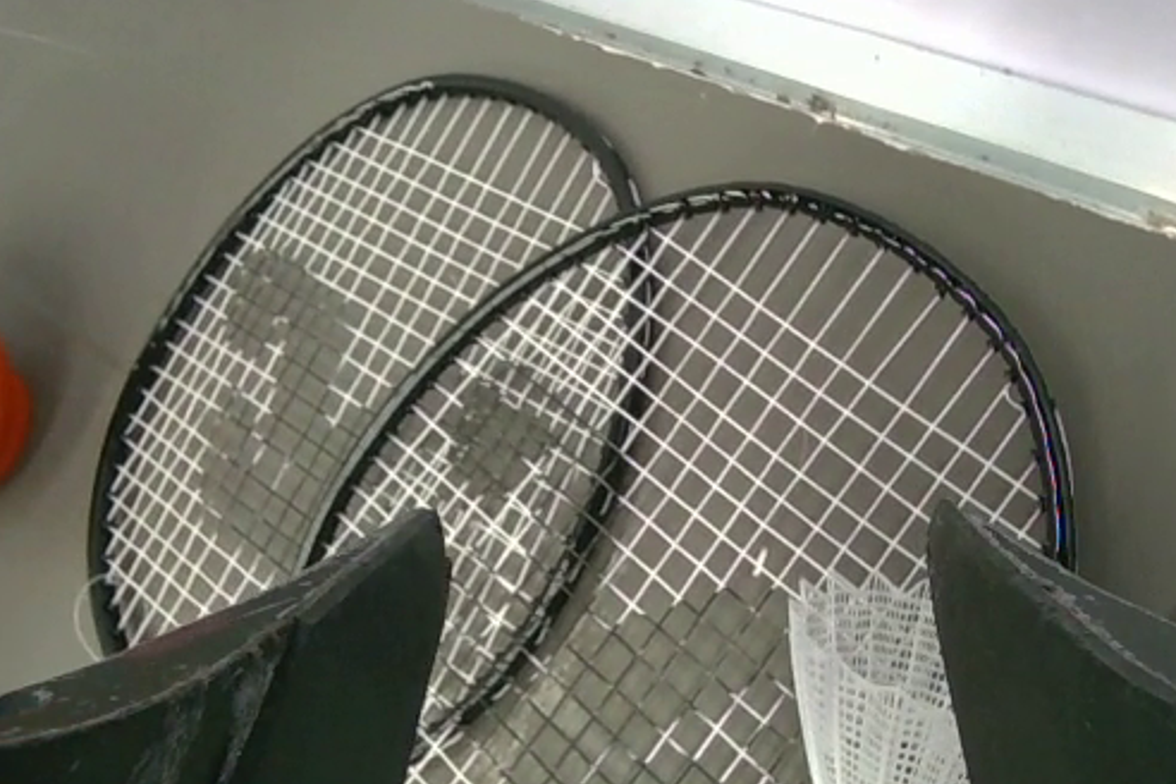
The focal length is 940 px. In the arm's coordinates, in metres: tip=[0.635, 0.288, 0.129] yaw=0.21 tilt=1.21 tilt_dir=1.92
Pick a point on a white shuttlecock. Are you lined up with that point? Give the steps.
White shuttlecock: pixel (868, 670)
Going straight down, the gripper lands at: (812, 584)
Offset right in the picture ≈ 0.017 m
Offset up in the picture ≈ -0.020 m
Picture right, in the arm's axes = (cos(yaw), sin(yaw)) = (cos(0.21), sin(0.21)) = (0.978, 0.208)
Picture up, in the arm's axes = (-sin(yaw), cos(yaw)) = (-0.208, 0.978)
Move = offset right × picture right + offset up × picture up = 0.017 × (0.978, 0.208) + (-0.020) × (-0.208, 0.978) = (0.021, -0.016) m
New position = tip + move = (0.635, 0.288) + (0.021, -0.016) = (0.656, 0.272) m
Length of the move = √(0.021² + (-0.016)²) = 0.026 m
Lined up (within 0.02 m)? 0.026 ≥ 0.02, so no
